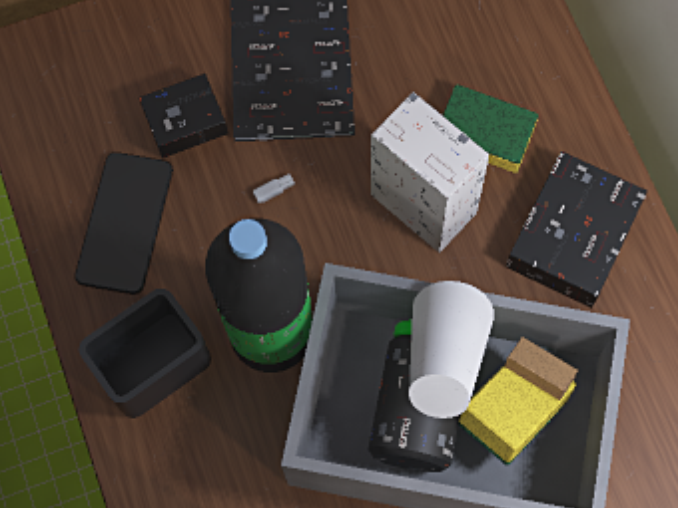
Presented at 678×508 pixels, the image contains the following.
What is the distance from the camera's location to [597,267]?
1.430m

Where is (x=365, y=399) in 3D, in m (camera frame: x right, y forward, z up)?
(0.028, 1.436, -0.149)

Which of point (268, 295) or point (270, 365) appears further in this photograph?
point (270, 365)

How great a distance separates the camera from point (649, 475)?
55.45 inches

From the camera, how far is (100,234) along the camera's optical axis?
1.492 m

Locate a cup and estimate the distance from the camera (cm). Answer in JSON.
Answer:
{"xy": [447, 347], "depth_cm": 126.4}

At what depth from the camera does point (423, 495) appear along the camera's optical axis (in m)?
1.302

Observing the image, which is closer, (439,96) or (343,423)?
(343,423)

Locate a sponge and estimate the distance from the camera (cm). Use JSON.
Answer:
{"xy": [509, 413], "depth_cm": 134.4}

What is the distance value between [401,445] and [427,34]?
0.490 meters

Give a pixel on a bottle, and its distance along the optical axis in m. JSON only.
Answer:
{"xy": [262, 293], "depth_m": 1.214}

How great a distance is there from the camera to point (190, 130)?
58.96 inches

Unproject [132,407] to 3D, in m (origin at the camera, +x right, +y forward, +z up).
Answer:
(-0.204, 1.396, -0.152)

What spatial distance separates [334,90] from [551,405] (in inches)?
16.99

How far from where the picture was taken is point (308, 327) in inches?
54.61

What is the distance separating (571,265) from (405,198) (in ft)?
0.608

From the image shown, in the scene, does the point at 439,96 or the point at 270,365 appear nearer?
the point at 270,365

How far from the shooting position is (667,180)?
1.722m

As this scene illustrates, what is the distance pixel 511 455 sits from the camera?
1.338m

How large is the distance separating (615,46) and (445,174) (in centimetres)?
50.4
